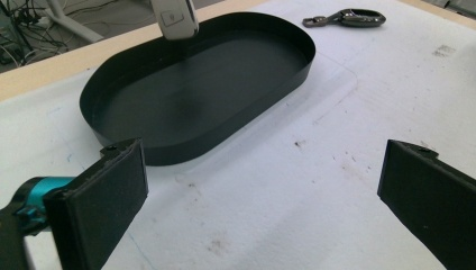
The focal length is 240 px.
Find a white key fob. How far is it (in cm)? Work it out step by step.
Position in the image: (179, 25)
Edge pixels: (157, 20), (197, 20)
Apparent size = 197 - 157 = 40 px
Physical size ~ 4.0 cm
Depth = focal length * physical size / apparent size = 240 * 4.0 / 40 = 24.0 cm
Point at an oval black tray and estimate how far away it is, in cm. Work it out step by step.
Position in the image: (174, 92)
Edge pixels: (93, 129), (313, 46)
Apparent size = sqrt((313 - 93)**2 + (129 - 46)**2) = 235 px
Physical size ~ 28.9 cm
Depth = focal length * physical size / apparent size = 240 * 28.9 / 235 = 29.5 cm
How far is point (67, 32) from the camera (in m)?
1.428
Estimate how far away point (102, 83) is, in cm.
26.4
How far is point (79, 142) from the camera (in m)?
0.230
